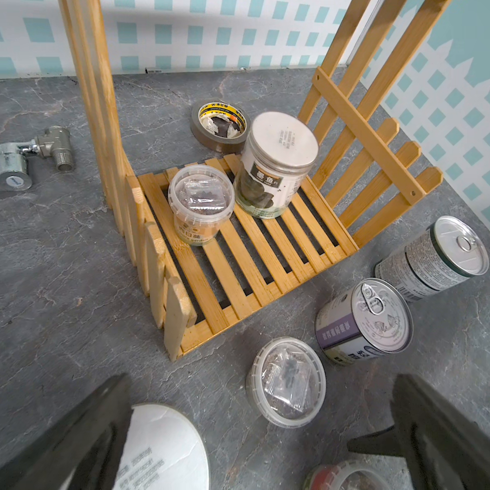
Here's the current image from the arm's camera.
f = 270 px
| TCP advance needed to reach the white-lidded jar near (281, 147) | 250 mm. |
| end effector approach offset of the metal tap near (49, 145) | 277 mm. |
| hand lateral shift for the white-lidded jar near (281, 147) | 25 mm to the right. |
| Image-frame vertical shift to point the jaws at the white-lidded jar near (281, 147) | Up. |
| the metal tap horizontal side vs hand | Left. |
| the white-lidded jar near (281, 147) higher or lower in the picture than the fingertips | Higher. |
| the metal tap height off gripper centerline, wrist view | 32 mm up. |
